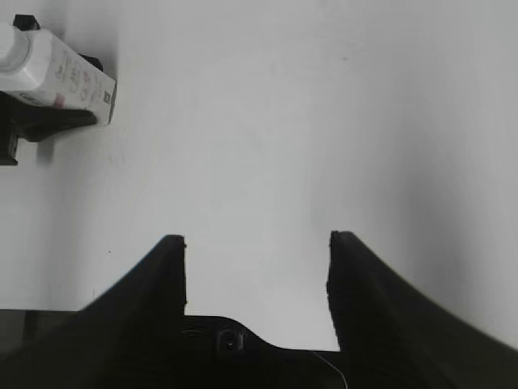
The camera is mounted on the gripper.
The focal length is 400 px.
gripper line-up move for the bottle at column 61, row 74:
left 17 centimeters and up 1 centimeter
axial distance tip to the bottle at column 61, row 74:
26 centimeters
